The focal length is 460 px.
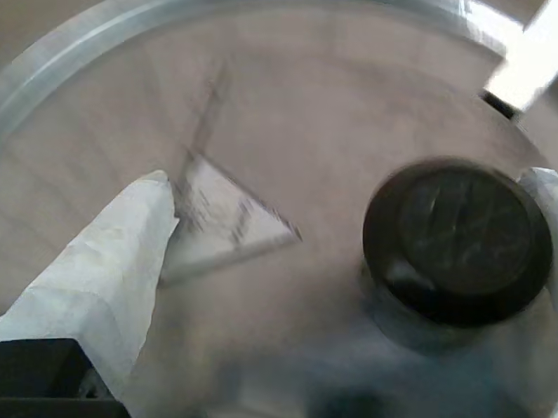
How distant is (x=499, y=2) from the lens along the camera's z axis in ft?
0.57

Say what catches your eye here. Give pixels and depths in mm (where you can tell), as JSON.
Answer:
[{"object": "rod", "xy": [556, 30]}, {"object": "black knob", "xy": [458, 240]}, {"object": "lid", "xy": [304, 106], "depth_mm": 163}]

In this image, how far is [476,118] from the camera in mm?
162

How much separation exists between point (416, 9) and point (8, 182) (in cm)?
15.9

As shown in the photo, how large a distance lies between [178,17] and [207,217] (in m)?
0.08

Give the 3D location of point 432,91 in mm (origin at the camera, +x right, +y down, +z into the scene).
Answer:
(57, -44, 167)

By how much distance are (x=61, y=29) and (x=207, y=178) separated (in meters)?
0.08

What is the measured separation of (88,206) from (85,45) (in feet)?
0.20

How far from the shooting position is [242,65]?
0.17m

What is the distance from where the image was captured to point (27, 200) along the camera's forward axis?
147 millimetres

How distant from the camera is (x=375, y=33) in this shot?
0.17 metres

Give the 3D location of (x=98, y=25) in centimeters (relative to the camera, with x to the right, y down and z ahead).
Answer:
(-6.4, -6.5, 16.6)

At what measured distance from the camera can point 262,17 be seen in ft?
0.58

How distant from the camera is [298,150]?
156 millimetres

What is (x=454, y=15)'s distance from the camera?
17.5 centimetres
